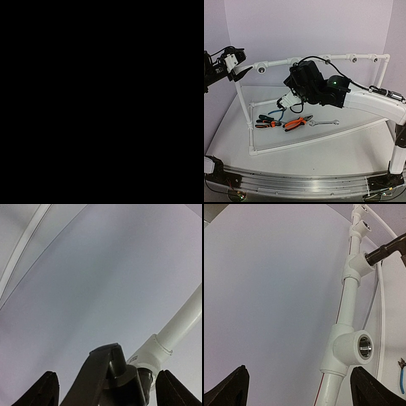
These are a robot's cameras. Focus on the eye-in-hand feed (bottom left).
1. Determine the vertical component, in the gripper camera image, of the tap at [102, 369]'s offset from the gripper's pointing line. In centimeters, please. Use a full sentence.
The up/down offset of the tap at [102, 369] from the tool axis, in the gripper's frame, is 2.4 cm up.
2. Give me the range from the camera to the tap at [102, 369]. In centimeters, please. Use a full sentence.
The tap at [102, 369] appears at a camera distance of 7.4 cm.
3. distance left right from fingers to the tap at [102, 369], in centimeters? Use a full sentence.
The side-to-side move that centers the gripper on the tap at [102, 369] is 0.2 cm left.
